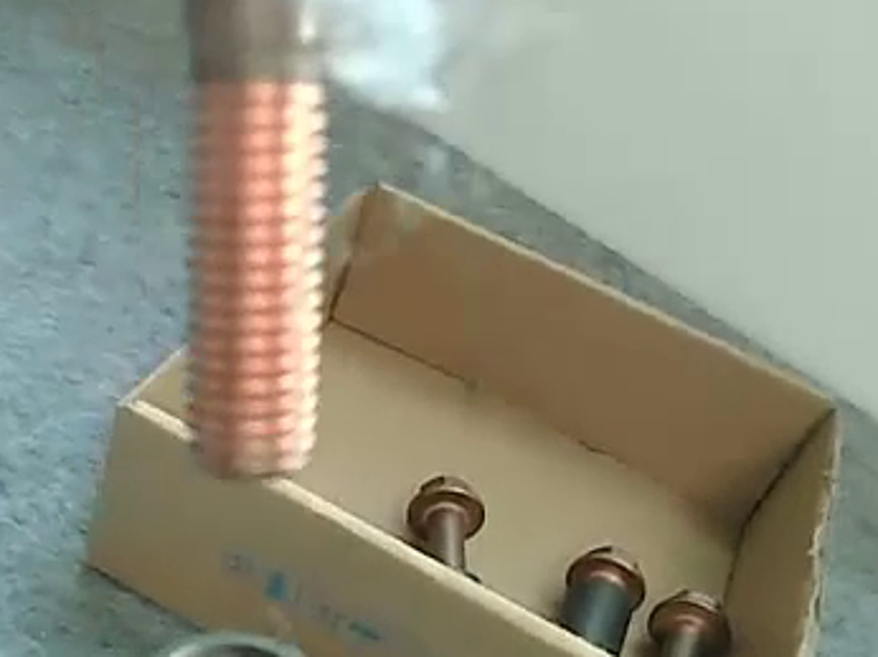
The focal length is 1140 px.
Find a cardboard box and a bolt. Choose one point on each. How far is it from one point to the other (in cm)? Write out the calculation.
Cardboard box: pixel (597, 417), depth ~ 34.6 cm
Bolt: pixel (602, 599), depth ~ 29.1 cm
Gap in the image plane ~ 5.2 cm
Depth gap = 34.6 - 29.1 = 5.5 cm
Distance = sqrt(gap in the image plane**2 + depth gap**2) = sqrt(5.2**2 + 5.5**2) = 7.6 cm
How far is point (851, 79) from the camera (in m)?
0.393
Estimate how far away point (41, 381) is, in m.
0.329
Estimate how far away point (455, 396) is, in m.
0.361
